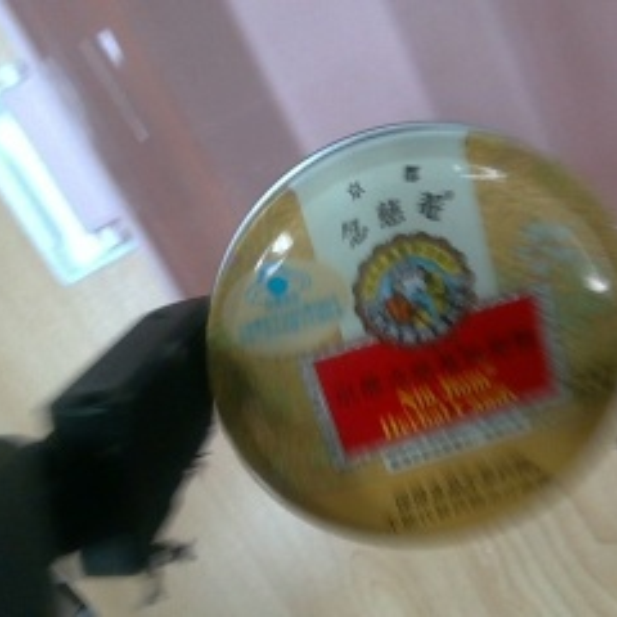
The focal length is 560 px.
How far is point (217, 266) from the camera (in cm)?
24.8
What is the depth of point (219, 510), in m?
0.28
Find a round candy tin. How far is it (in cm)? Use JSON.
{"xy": [422, 332], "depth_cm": 8.3}
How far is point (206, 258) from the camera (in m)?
0.25
